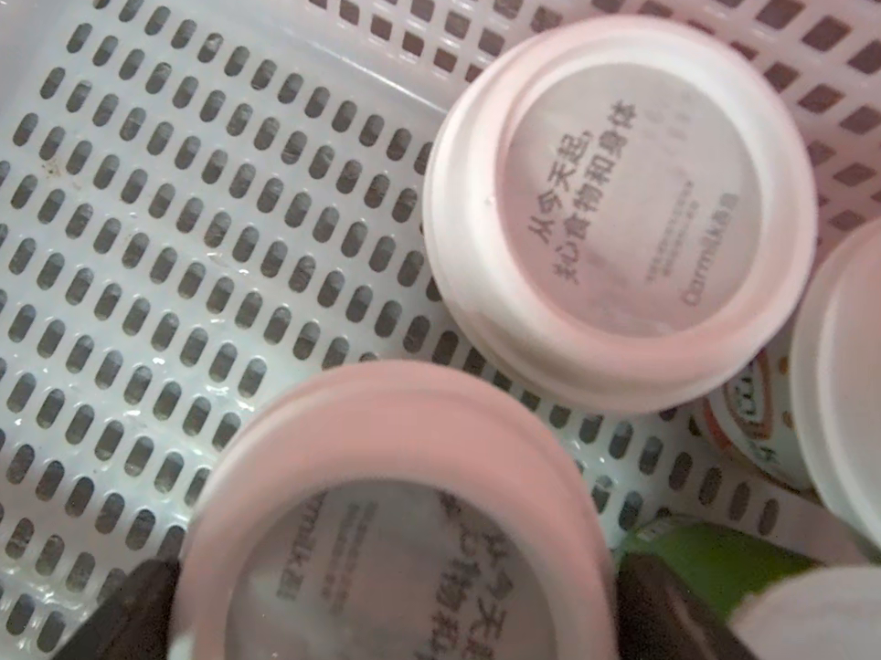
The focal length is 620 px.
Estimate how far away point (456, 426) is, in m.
0.088
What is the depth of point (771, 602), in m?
0.108
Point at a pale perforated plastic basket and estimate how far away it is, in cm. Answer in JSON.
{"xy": [15, 18], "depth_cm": 18.7}
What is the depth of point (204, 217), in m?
0.186
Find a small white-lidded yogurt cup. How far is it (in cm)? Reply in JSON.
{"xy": [618, 208], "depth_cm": 12.2}
